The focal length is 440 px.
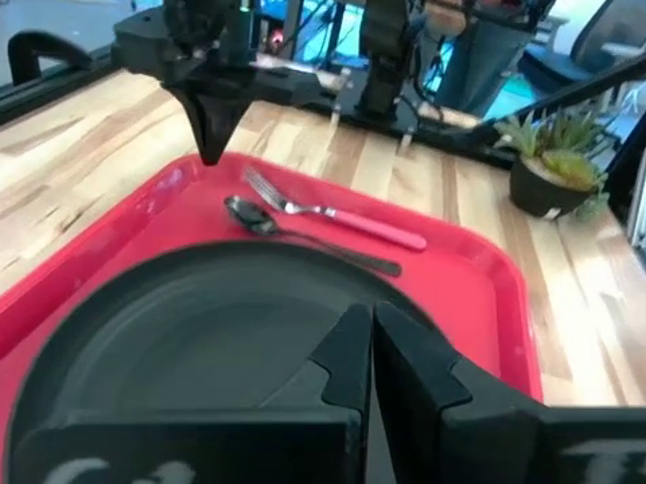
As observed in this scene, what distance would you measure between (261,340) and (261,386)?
3.5 cm

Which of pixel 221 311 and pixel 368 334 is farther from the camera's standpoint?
pixel 221 311

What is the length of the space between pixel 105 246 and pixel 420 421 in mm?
319

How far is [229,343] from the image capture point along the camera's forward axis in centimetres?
29.4

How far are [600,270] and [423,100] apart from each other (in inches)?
13.69

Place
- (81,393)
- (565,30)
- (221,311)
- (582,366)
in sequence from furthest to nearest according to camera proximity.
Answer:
1. (565,30)
2. (582,366)
3. (221,311)
4. (81,393)

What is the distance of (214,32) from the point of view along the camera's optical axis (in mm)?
322

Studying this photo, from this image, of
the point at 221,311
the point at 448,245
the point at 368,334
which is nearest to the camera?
the point at 368,334

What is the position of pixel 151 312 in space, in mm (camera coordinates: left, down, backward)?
(115, 48, -294)

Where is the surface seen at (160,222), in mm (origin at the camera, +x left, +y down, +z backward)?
(141, -17, -382)

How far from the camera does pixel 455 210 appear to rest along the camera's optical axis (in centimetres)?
51.1

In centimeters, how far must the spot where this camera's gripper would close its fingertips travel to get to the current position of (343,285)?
22.4

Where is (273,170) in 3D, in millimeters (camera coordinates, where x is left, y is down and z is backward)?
(50, -74, -448)

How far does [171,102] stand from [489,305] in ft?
1.48

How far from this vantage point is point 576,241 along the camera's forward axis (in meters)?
0.52

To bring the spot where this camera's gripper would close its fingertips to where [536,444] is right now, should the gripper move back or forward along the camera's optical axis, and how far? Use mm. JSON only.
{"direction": "back", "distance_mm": 73}

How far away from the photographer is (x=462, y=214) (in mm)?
506

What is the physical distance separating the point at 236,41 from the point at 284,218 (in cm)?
16.2

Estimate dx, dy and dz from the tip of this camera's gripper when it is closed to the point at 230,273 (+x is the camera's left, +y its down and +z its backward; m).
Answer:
(0.080, 0.003, -0.217)

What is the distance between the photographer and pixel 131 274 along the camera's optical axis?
0.30 m

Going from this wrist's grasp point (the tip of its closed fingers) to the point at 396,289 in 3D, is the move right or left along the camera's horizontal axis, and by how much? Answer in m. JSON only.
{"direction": "right", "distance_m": 0.044}

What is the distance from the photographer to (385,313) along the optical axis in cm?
9.8

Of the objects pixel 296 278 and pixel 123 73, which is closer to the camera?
pixel 296 278

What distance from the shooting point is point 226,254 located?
1.078 feet

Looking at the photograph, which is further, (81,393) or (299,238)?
(299,238)

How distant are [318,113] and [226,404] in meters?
0.47

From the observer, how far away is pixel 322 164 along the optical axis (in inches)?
20.59
